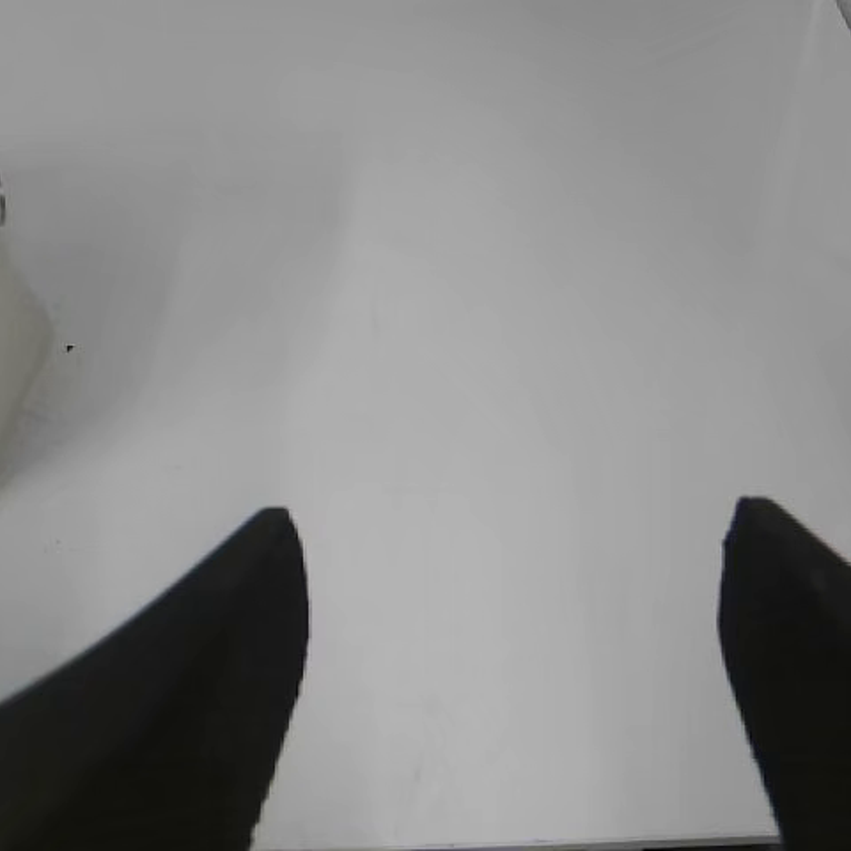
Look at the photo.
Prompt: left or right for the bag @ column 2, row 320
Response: My answer: left.

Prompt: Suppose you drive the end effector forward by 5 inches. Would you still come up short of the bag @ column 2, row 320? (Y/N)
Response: Y

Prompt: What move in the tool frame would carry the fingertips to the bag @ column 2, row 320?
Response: Go 8.5 inches left, 2.1 inches down and 10.2 inches forward.

